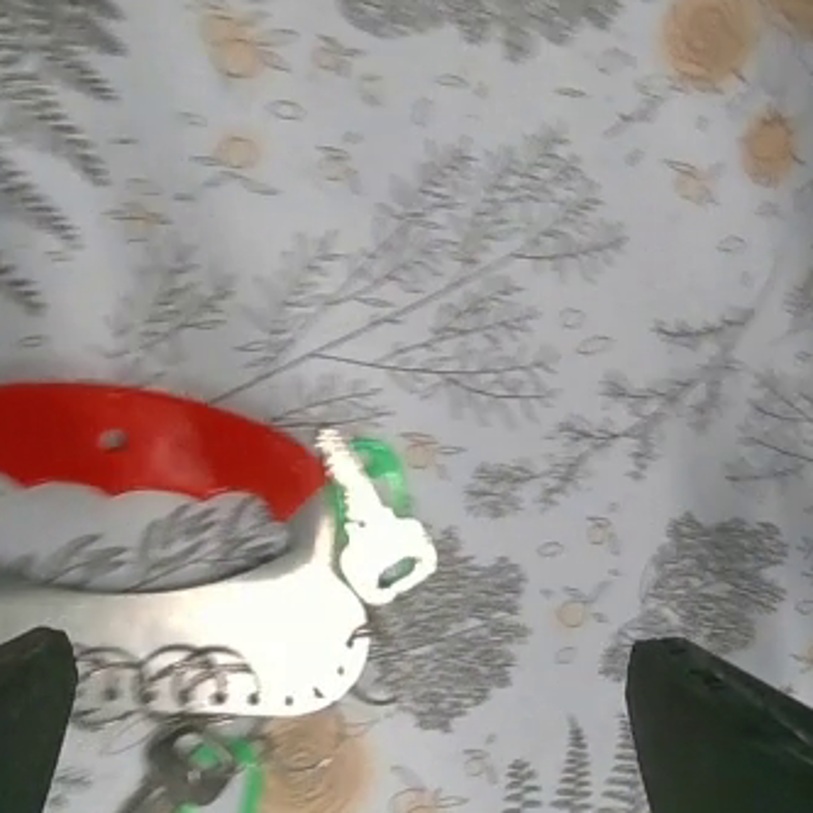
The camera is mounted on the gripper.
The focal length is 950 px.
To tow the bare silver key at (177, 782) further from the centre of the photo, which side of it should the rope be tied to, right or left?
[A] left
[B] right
A

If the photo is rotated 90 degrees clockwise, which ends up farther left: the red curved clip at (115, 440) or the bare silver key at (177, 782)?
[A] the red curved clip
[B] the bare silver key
B

